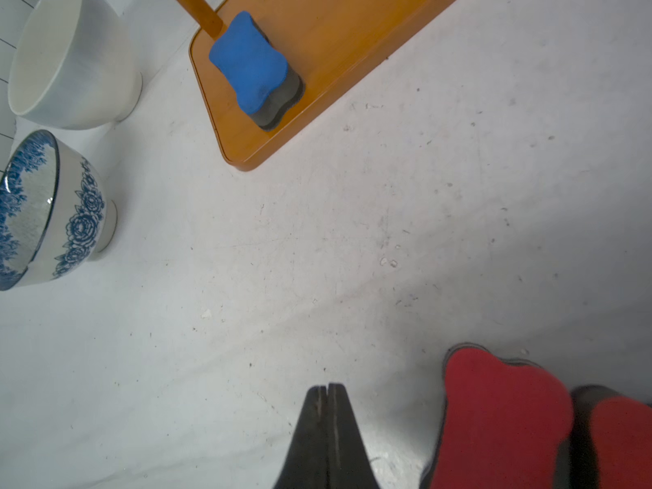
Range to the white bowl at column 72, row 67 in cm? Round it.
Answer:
21
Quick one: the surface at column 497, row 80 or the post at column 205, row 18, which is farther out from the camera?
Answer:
post at column 205, row 18
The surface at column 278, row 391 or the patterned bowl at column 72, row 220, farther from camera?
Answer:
patterned bowl at column 72, row 220
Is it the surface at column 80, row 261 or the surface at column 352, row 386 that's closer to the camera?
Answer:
surface at column 352, row 386
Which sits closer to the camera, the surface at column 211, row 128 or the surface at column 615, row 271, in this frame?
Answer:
surface at column 615, row 271
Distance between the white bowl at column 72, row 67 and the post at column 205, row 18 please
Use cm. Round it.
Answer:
11
